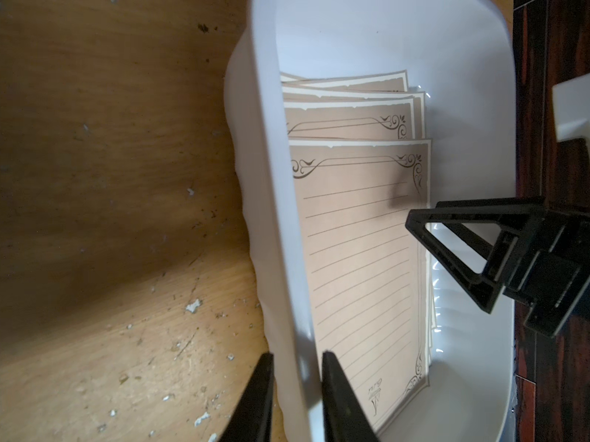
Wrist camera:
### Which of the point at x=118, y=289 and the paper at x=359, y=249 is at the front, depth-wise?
The point at x=118, y=289 is closest.

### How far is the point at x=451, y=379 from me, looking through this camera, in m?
That's 0.270 metres.

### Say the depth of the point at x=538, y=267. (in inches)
I'd estimate 5.7 inches.

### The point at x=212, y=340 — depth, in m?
I'd estimate 0.136 metres.

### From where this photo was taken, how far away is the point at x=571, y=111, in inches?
Its depth is about 5.5 inches.

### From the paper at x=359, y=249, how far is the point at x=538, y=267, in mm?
Looks like 103 millimetres.

